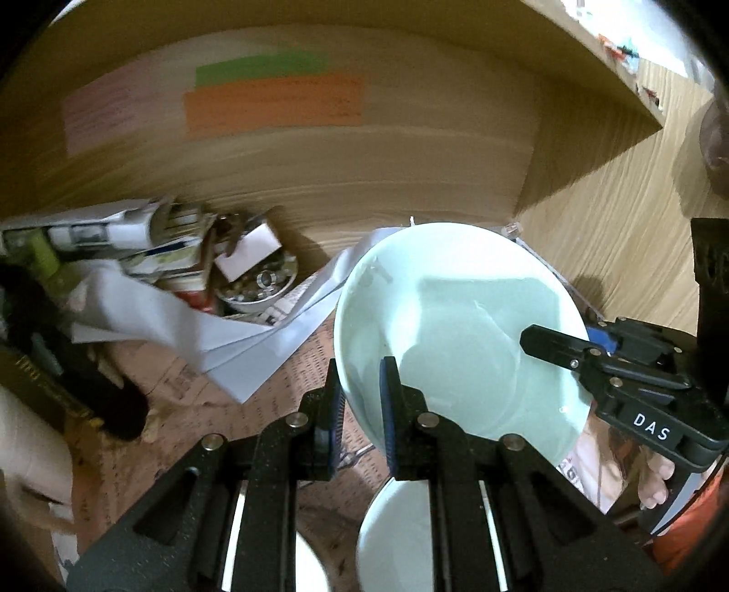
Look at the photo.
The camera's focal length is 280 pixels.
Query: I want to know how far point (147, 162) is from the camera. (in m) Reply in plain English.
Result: Point (147, 162) lies at roughly 0.230 m from the camera.
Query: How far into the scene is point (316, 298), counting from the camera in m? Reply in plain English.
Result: Point (316, 298) has a depth from the camera of 0.334 m.
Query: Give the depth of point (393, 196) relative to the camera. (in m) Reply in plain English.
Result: Point (393, 196) appears at a camera distance of 0.384 m.
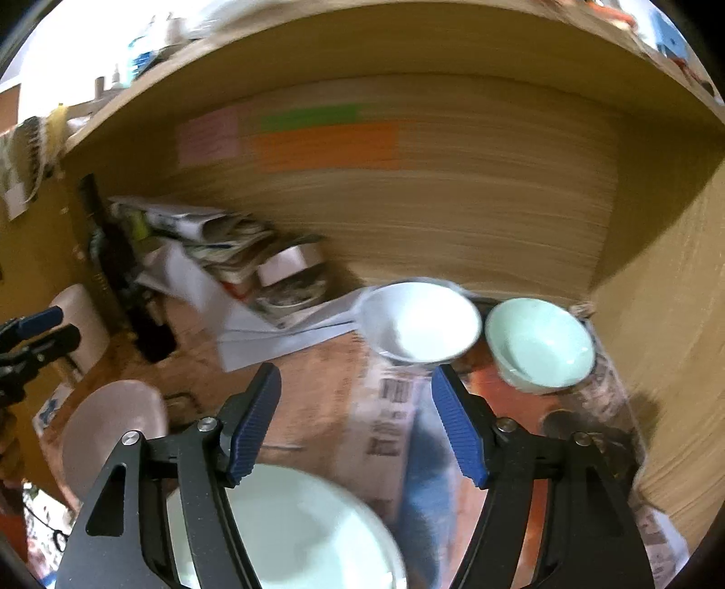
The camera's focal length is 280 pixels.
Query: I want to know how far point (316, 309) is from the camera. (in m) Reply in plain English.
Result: Point (316, 309) lies at roughly 0.370 m from the camera.
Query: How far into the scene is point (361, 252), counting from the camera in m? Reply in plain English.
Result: Point (361, 252) has a depth from the camera of 0.412 m.
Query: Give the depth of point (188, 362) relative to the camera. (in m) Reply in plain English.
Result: Point (188, 362) appears at a camera distance of 0.328 m.
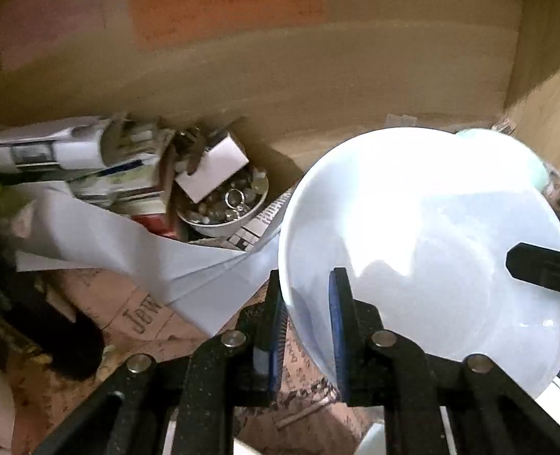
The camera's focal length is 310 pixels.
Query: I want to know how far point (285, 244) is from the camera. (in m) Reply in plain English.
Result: Point (285, 244) lies at roughly 0.120 m from the camera.
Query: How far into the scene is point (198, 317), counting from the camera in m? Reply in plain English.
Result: Point (198, 317) has a depth from the camera of 0.272 m.
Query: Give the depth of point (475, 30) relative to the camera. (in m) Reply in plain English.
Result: Point (475, 30) appears at a camera distance of 0.305 m.
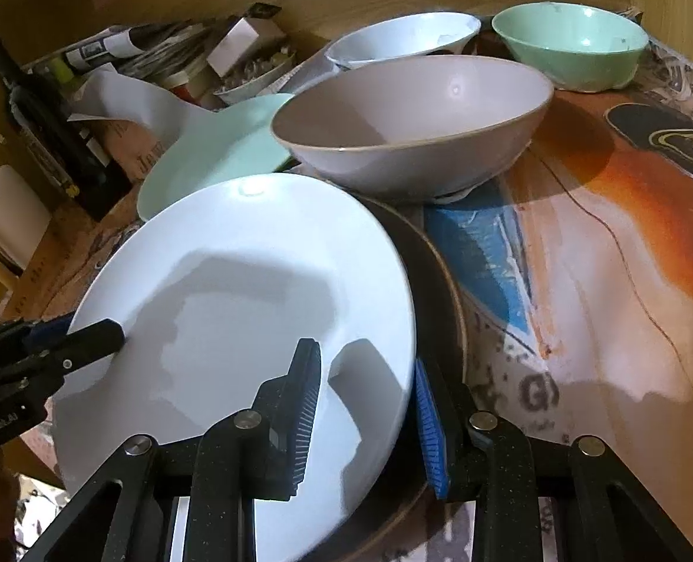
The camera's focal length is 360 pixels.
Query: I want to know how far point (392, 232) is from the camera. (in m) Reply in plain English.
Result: Point (392, 232) lies at roughly 0.163 m from the camera.
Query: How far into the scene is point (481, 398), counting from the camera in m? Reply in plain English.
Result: Point (481, 398) has a depth from the camera of 0.122 m.
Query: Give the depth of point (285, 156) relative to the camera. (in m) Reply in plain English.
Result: Point (285, 156) appears at a camera distance of 0.259 m.
